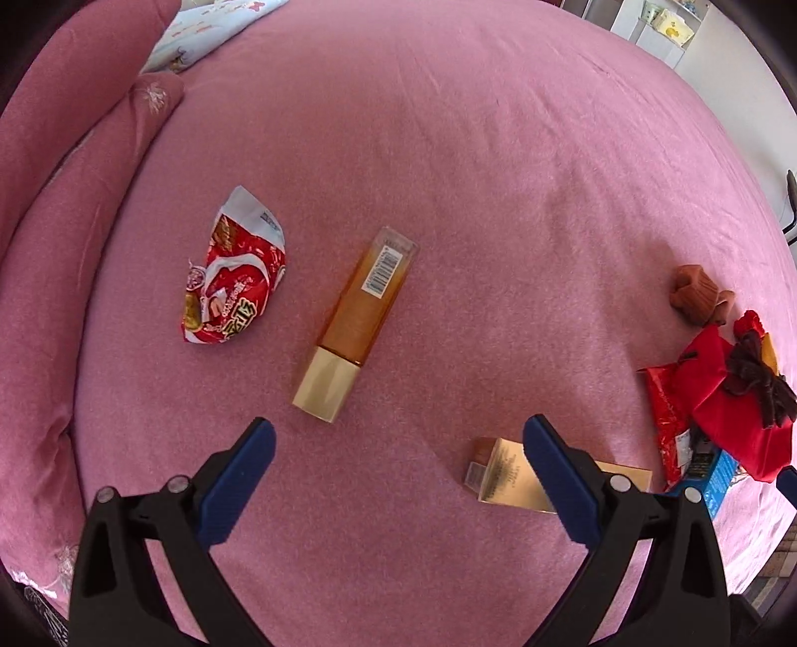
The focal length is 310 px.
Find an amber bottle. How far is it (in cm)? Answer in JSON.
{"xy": [356, 319], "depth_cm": 17.4}
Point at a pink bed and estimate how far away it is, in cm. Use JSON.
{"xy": [498, 149], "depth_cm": 23.4}
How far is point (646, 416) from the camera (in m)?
0.187
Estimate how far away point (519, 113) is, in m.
0.249
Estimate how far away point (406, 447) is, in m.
0.180
